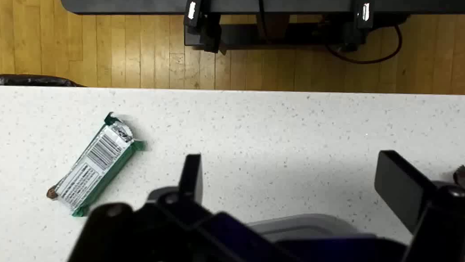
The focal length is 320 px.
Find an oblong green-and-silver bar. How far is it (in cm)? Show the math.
Position in the image: (96, 168)
Edges: (66, 206), (128, 126)
Span in pixels = √((128 − 66)² + (206 − 126)²) = 101 px
Real span ≈ 11.3 cm
Depth = focal length × real span / span in pixels = 320 × 11.3 / 101 = 35.8 cm
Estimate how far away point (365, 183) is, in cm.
33.6
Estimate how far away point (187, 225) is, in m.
0.10
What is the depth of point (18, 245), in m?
0.40
